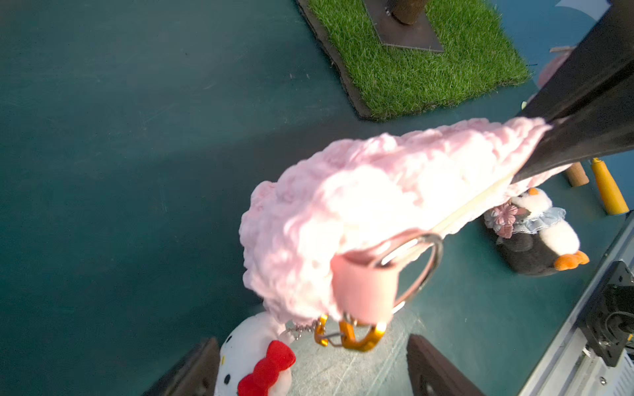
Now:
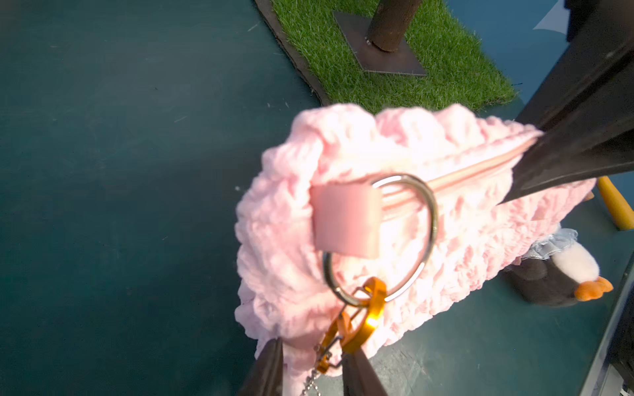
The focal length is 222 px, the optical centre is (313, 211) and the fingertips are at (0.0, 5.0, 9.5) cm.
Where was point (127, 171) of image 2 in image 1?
[166, 134]
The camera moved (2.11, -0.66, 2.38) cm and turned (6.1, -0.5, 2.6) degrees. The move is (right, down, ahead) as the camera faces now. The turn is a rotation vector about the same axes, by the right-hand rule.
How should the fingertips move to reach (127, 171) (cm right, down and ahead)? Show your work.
In image 1: (166, 134)
Lens distortion: small
Corrected for the turn = (166, 134) rotated by (-6.1, 0.5, -2.6) degrees = (170, 166)
Disparity in x = 170 − 127 = 43 px
Pixels from centre = 170 − 313 = -143 px
Depth = (focal length × move right − pixels from centre × move ahead) ÷ disparity = (222 × 2.11 − (-143) × 2.38) ÷ 43 = (468.42 − (-340.34)) ÷ 43 = 808.76 ÷ 43 = 18.8 cm
Right of the camera ≈ -15.8 cm
Down from the camera ≈ -3.2 cm
Offset = (right, down, depth) − fingertips = (-15.8, -3.2, 18.8) − (0.0, 5.0, 9.5) = (-15.8, -8.2, 9.3) cm
Between the fingers? no
